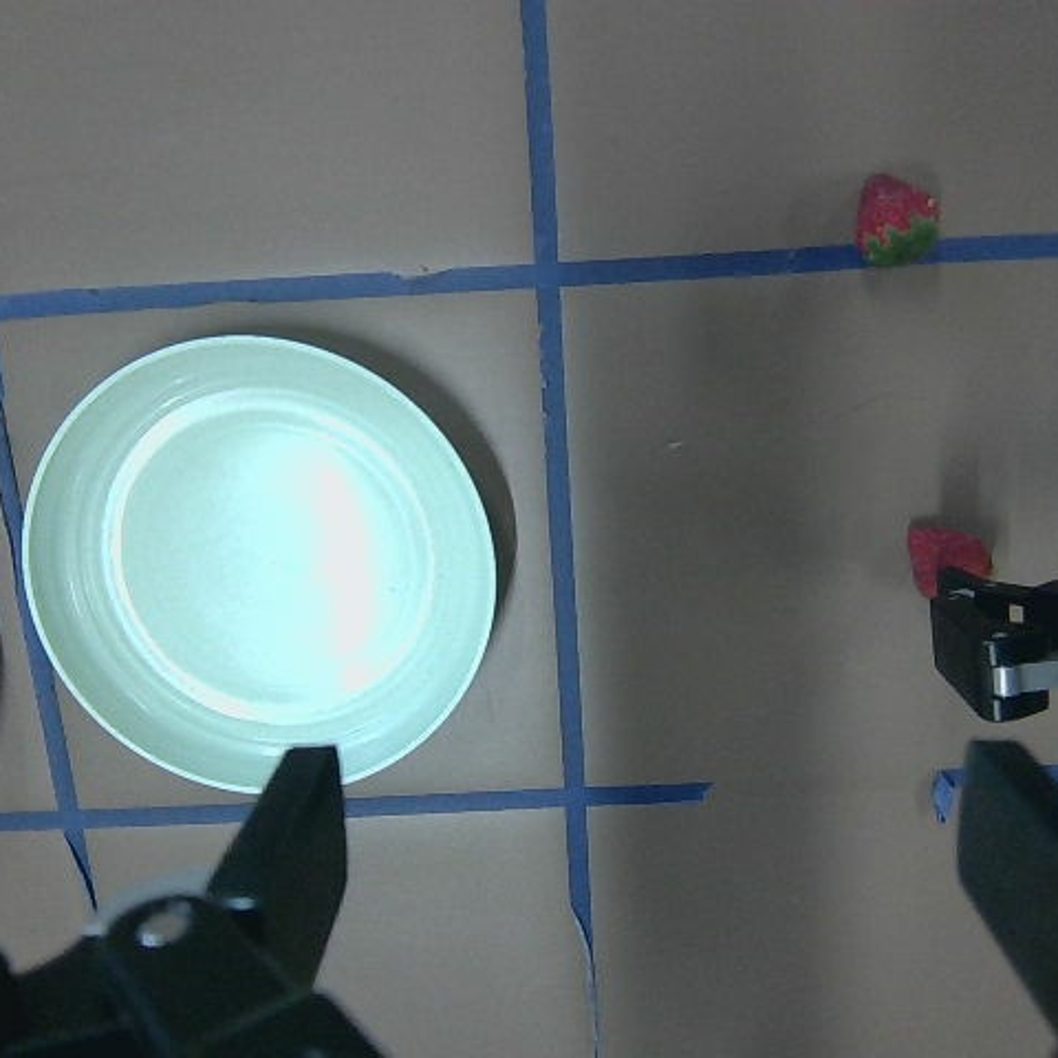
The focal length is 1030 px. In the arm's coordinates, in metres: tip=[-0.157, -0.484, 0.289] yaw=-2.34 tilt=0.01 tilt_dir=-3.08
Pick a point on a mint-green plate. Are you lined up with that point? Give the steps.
Mint-green plate: pixel (261, 545)
Going straight down, the gripper lands at: (612, 472)
Offset right in the picture ≈ -0.153 m
Offset up in the picture ≈ -0.028 m
Picture right, in the arm's axes = (cos(yaw), sin(yaw)) = (cos(-2.34), sin(-2.34)) = (-0.696, -0.718)
Picture up, in the arm's axes = (-sin(yaw), cos(yaw)) = (0.718, -0.696)
Move = offset right * picture right + offset up * picture up = -0.153 * (-0.696, -0.718) + (-0.028) * (0.718, -0.696) = (0.086, 0.129) m
Goal = tip + move = (-0.157, -0.484) + (0.086, 0.129) = (-0.071, -0.355) m
Length of the move = sqrt(0.086^2 + 0.129^2) = 0.155 m
Lined up (within 0.02 m)? 0.155 >= 0.02, so no
